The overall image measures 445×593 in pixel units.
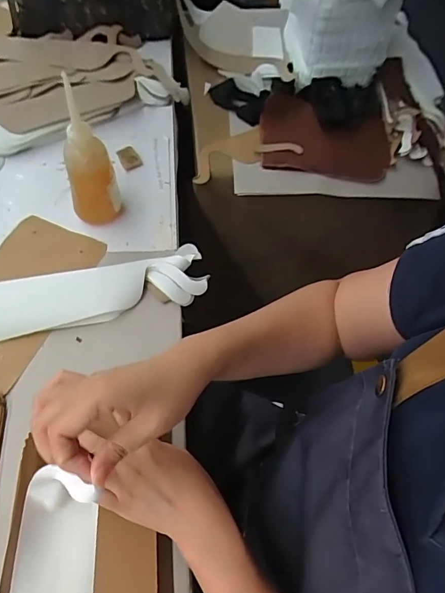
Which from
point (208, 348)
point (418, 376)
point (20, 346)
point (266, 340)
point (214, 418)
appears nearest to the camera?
point (418, 376)

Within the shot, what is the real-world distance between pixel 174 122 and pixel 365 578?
69.4 cm

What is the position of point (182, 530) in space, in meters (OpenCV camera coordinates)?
(-0.035, 0.201, 0.308)

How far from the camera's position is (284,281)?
921 mm

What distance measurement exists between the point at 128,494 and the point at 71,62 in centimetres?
68.9

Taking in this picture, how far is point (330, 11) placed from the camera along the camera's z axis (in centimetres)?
74.2

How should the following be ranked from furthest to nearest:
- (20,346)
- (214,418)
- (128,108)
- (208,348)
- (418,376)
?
1. (128,108)
2. (214,418)
3. (20,346)
4. (208,348)
5. (418,376)

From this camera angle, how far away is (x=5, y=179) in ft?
1.988

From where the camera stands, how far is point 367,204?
2.387 ft

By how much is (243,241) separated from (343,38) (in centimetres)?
33.9

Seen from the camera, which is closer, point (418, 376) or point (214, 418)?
point (418, 376)

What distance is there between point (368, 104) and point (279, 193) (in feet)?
0.862

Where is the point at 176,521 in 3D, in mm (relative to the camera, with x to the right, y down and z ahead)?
(-40, 194, 311)

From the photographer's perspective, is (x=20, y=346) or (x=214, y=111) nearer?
(x=20, y=346)

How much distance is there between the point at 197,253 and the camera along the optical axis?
1.850ft

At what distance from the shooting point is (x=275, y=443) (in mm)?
540

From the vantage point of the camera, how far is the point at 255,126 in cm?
76.5

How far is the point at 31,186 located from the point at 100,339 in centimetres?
26.4

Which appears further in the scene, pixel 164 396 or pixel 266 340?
pixel 266 340

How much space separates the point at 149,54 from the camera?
78.3 centimetres

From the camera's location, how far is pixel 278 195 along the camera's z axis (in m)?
0.692

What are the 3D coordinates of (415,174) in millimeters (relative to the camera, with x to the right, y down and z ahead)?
(306, -181, 739)

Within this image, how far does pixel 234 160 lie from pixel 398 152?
270mm
